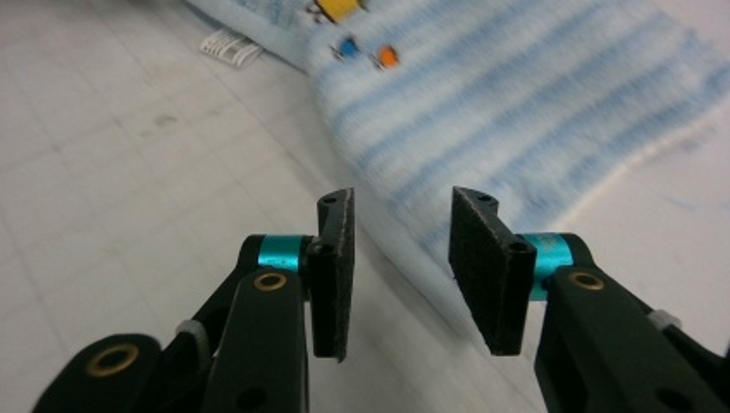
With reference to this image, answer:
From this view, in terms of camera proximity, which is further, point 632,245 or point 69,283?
point 632,245

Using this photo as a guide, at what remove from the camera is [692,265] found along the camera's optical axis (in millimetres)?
140

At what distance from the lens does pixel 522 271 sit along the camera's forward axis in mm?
70

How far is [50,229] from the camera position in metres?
0.129

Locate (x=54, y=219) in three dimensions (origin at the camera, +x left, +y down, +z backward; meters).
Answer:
(0.109, 0.005, -0.131)

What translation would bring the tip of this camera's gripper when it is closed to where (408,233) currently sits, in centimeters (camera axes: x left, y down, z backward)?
(-0.7, 0.3, -2.4)

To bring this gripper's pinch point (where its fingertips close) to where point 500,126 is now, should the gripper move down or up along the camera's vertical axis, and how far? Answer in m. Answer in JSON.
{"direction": "up", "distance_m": 0.043}

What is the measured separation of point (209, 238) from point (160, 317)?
0.096 ft

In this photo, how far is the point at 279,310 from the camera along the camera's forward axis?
61 millimetres

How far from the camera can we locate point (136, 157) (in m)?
0.147

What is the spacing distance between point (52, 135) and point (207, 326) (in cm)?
14.1

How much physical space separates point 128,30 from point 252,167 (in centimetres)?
11.4

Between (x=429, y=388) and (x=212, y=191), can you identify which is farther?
(x=212, y=191)

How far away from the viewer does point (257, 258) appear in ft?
0.256

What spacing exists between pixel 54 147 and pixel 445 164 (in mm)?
157

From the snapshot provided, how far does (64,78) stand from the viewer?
0.552 feet

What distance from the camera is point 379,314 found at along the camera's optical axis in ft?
0.399

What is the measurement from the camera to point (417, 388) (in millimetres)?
111

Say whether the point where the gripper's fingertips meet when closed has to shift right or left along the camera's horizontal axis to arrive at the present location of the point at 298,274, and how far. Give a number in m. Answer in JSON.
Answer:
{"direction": "left", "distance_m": 0.021}

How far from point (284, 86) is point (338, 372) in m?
0.127

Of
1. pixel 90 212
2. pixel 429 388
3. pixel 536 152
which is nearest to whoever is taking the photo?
pixel 429 388

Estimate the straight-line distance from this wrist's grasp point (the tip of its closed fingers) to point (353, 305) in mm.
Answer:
31

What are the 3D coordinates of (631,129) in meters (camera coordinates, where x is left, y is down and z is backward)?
(-0.127, -0.036, -0.177)

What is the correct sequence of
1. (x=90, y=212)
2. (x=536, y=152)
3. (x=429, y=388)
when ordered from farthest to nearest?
(x=536, y=152) > (x=90, y=212) > (x=429, y=388)

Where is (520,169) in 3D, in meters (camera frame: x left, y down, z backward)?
(-0.067, -0.016, -0.159)

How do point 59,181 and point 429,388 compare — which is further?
point 59,181

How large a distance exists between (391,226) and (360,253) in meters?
0.016
